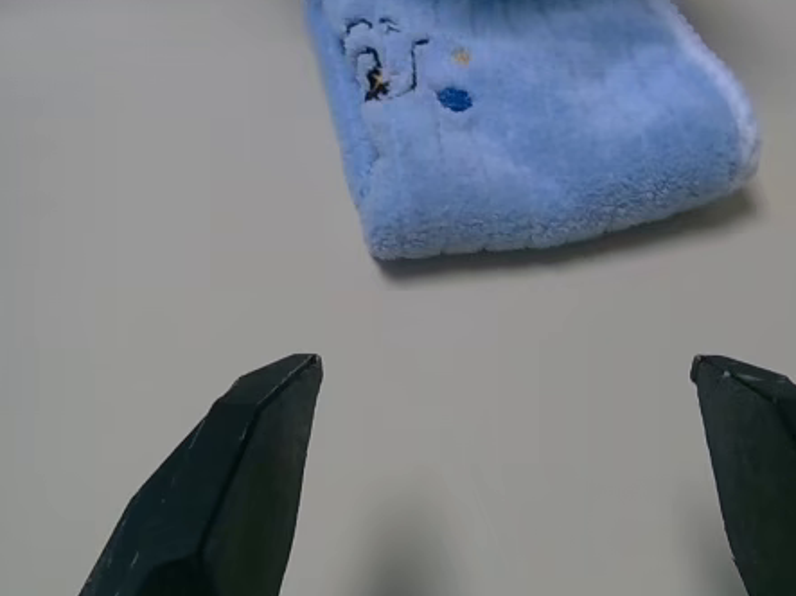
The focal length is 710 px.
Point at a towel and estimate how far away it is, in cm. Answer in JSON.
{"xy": [525, 96], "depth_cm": 21.7}
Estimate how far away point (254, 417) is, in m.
0.095
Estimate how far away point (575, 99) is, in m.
0.216
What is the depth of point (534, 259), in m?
0.208
